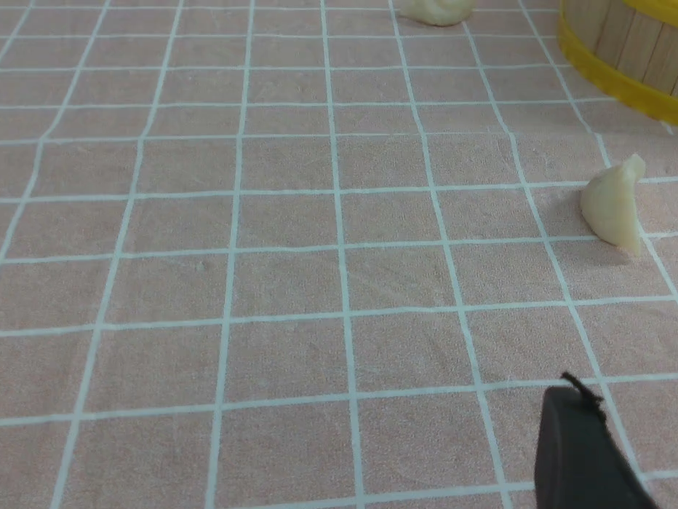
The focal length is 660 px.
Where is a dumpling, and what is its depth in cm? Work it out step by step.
Position in the image: (612, 207)
Endpoints: (580, 202), (636, 205)
Size in the image = √((636 - 580)² + (205 - 202)²) = 56 px
Actual size ≈ 2.6 cm
Distance = focal length · actual size / size in the image = 660 · 2.6 / 56 = 30.6 cm
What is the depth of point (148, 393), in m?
0.24
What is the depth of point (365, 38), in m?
0.44
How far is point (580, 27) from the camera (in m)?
0.41
